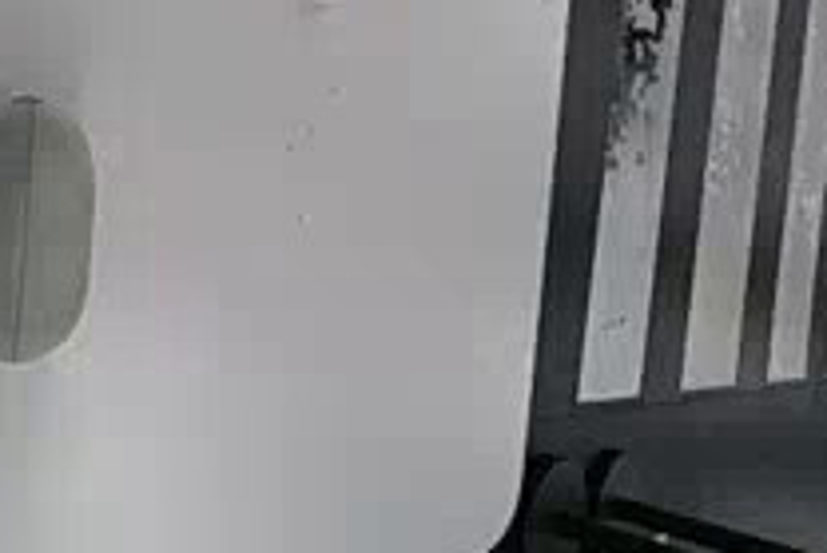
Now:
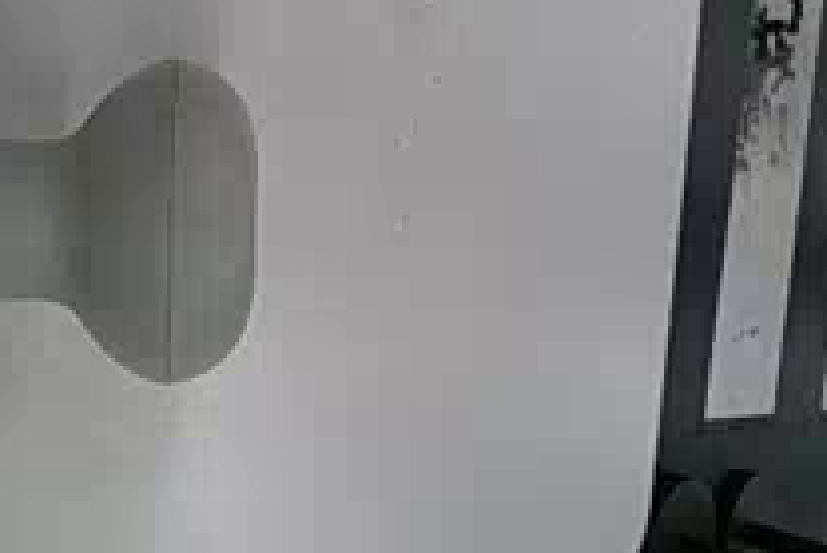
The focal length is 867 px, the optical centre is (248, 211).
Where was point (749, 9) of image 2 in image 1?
[619, 19]
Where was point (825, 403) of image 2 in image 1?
[683, 385]
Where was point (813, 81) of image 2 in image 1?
[674, 86]
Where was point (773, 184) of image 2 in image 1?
[639, 183]
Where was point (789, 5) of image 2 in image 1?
[653, 16]
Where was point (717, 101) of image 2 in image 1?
[590, 104]
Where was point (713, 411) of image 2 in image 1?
[585, 395]
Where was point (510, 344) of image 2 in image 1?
[396, 331]
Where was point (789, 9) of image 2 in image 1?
[653, 20]
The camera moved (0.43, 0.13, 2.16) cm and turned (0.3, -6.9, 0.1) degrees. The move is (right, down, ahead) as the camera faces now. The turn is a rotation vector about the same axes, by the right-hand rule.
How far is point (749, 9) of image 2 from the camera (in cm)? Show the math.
Same point in image 1: (619, 19)
Lens distortion: small
Corrected for the turn = (619, 19) rotated by (-0.3, 6.9, -0.1) degrees = (749, 11)
Parallax in y = 11 - 9 = 2 px, too small to triangulate
Depth ≈ 209.8 cm
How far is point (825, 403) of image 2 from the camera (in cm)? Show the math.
Same point in image 1: (683, 385)
Lens distortion: small
Corrected for the turn = (683, 385) rotated by (-0.3, 6.9, -0.1) degrees = (824, 402)
Parallax in x = 824 - 825 = -1 px, too small to triangulate
Depth ≈ 255.4 cm
